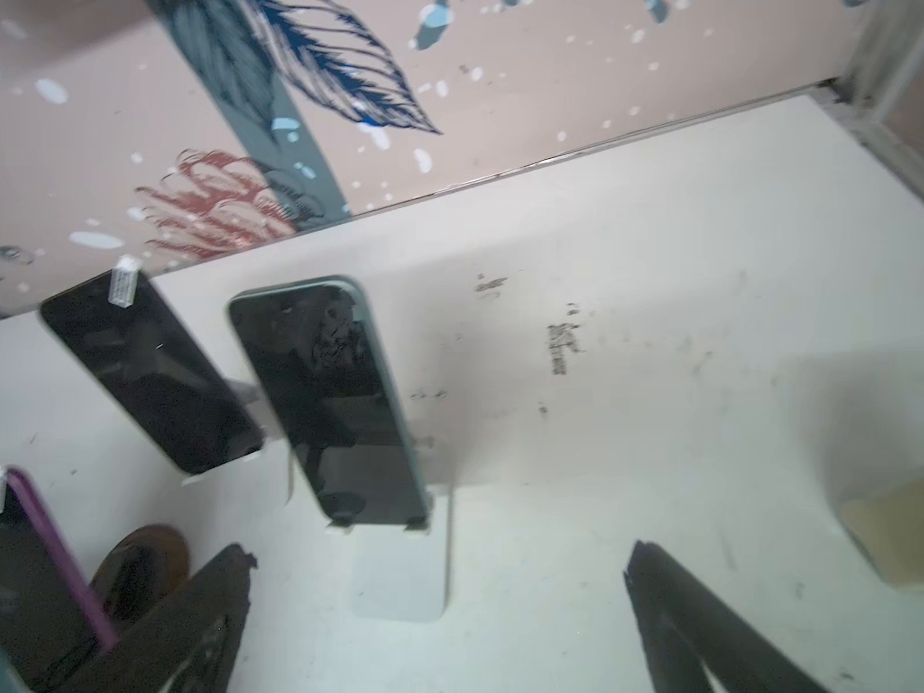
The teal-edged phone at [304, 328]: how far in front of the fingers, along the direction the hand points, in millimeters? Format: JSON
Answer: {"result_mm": 100}
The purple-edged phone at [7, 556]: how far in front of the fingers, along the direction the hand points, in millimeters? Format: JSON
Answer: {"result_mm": 92}
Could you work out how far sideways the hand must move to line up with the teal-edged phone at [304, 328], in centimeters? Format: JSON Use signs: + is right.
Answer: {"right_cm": -6.5}
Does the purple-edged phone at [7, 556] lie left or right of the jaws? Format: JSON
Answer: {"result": "left"}
